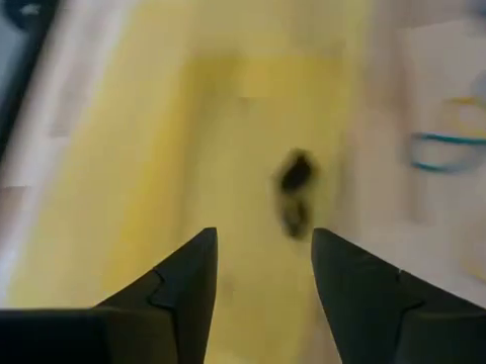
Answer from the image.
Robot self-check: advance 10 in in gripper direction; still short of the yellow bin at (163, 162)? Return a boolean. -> False
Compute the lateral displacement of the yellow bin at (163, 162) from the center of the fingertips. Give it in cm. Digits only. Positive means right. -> -7.4
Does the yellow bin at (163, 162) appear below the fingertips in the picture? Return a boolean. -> False
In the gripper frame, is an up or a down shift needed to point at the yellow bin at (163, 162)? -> down
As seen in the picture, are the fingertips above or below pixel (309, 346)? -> Above
